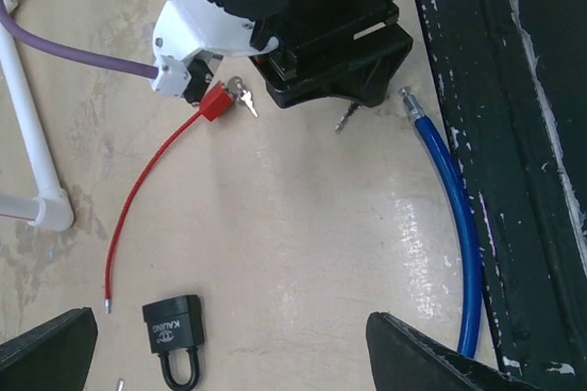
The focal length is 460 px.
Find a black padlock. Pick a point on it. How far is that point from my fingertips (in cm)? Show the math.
Where the fingertips would meet: at (229, 323), depth ≈ 14.8 cm
Black padlock: at (172, 316), depth ≈ 42.6 cm
Forward = object depth - fingertip depth = 42.6 - 14.8 = 27.8 cm
Right of the fingertips ≈ -6.8 cm
Down from the fingertips ≈ 3.9 cm
Distance = √(forward² + right² + down²) = √(27.8² + (-6.8)² + 3.9²) = 28.9 cm
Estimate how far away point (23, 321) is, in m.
0.57
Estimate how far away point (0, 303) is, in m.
0.60
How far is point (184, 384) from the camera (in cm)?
43.9
